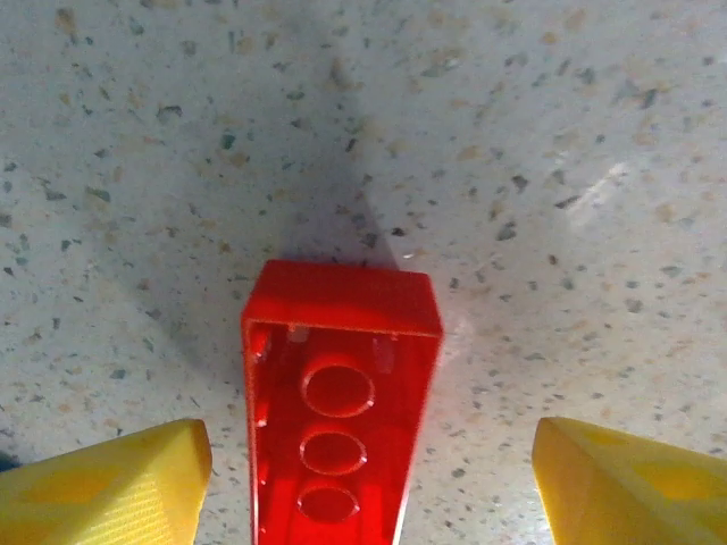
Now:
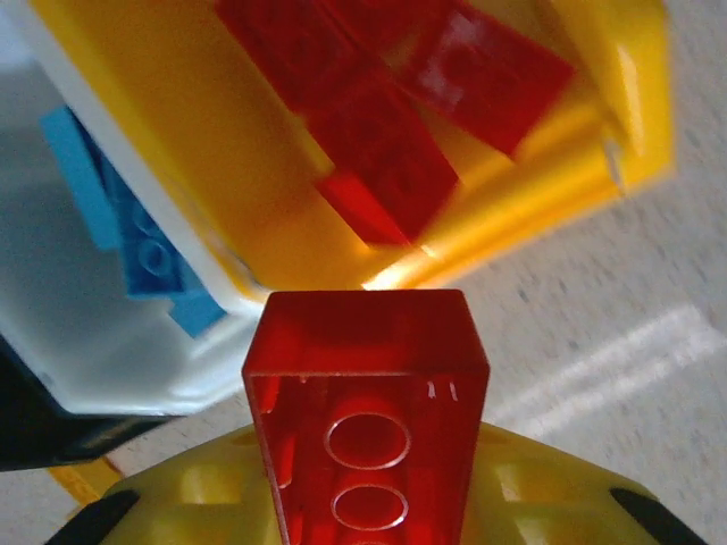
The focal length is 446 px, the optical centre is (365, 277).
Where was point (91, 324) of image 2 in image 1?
out of view
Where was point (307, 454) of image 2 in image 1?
on the gripper
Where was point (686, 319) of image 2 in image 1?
out of view
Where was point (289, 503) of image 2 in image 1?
on the gripper
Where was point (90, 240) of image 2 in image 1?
out of view
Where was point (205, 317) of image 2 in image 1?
out of view
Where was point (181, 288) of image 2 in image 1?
out of view
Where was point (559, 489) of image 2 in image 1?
on the gripper
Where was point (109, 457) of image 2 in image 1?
out of view
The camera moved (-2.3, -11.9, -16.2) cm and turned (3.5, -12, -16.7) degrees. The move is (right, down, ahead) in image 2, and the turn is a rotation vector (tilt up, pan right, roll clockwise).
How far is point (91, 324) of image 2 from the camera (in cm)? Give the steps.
Same point in image 1: out of view, so can't triangulate
Depth by eye ≈ 20.4 cm
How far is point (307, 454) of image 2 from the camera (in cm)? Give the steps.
Same point in image 1: it moves with the camera, so can't triangulate
Depth by eye ≈ 6.1 cm
